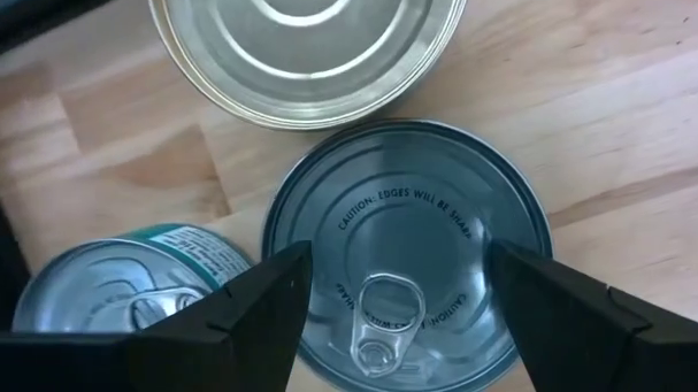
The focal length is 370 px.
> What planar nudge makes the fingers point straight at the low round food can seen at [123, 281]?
88 millimetres to the left / 12 millimetres down
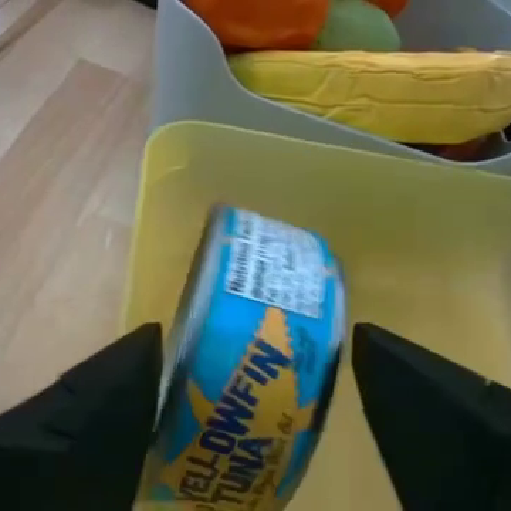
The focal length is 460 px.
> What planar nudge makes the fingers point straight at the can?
3 millimetres to the left / 12 millimetres up
